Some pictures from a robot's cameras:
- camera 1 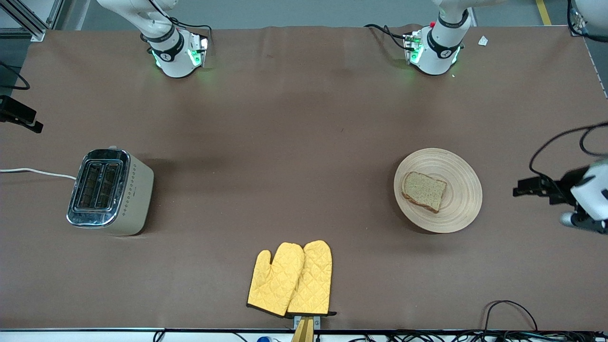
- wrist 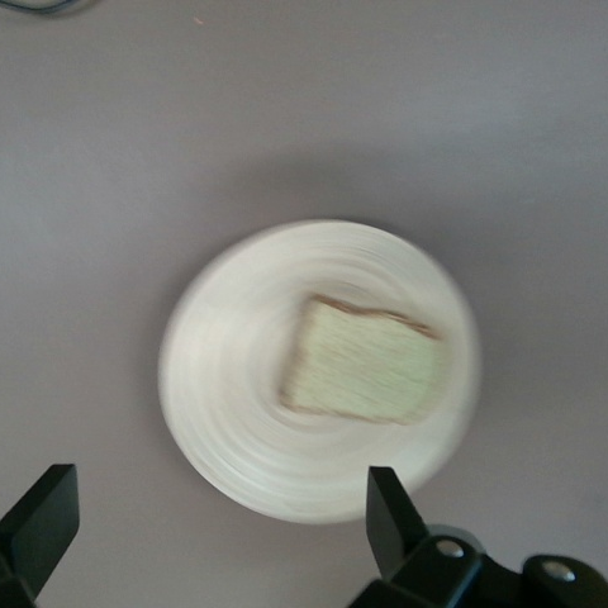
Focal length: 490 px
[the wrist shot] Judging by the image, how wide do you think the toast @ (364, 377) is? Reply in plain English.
Best guess: 0.152 metres.

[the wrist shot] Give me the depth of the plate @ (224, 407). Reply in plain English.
Depth: 0.481 metres.

